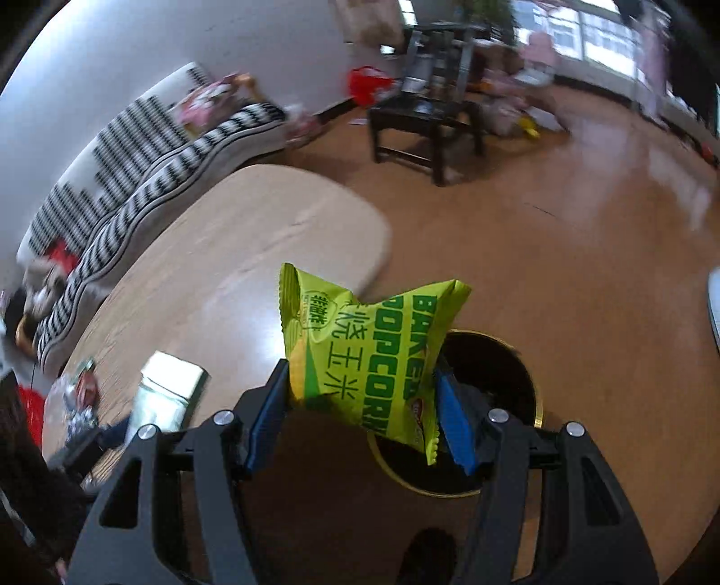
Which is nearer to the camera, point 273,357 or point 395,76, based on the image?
point 273,357

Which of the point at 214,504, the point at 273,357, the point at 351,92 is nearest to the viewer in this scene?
the point at 214,504

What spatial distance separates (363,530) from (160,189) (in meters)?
1.23

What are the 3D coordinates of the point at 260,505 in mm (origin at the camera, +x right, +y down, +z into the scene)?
(-264, 549, 528)

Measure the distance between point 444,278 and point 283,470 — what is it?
67.9 cm

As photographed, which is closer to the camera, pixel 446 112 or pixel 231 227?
pixel 231 227

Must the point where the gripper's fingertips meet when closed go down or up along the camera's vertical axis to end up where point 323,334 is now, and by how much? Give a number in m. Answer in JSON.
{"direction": "up", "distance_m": 0.022}

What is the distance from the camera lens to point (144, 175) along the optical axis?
0.98 metres

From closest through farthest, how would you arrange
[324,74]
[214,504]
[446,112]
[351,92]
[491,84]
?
[214,504] < [446,112] < [491,84] < [324,74] < [351,92]

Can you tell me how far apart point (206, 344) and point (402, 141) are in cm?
138.8

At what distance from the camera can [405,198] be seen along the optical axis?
1.00 metres

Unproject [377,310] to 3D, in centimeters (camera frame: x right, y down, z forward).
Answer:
(0.6, 0.6, 9.9)

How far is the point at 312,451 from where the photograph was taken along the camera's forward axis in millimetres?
592

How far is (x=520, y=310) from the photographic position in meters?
0.63

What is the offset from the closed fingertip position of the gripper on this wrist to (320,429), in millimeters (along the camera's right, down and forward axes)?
(-104, 296, 491)

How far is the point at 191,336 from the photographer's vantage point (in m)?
0.28

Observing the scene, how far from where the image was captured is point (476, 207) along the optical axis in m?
0.88

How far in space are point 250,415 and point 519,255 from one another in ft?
2.75

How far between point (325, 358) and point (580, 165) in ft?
4.70

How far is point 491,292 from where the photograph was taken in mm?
689

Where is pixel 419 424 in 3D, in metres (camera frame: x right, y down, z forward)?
(0.022, 0.050, 0.097)

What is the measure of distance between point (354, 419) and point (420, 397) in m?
0.03

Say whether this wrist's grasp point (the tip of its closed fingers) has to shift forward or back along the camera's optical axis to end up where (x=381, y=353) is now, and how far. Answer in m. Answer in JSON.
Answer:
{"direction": "back", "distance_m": 0.034}

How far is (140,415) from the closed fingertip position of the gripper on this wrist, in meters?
0.17

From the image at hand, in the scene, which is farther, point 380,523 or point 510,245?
point 510,245

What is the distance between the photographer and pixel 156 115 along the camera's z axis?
0.92 meters

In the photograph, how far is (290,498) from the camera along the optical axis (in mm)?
530
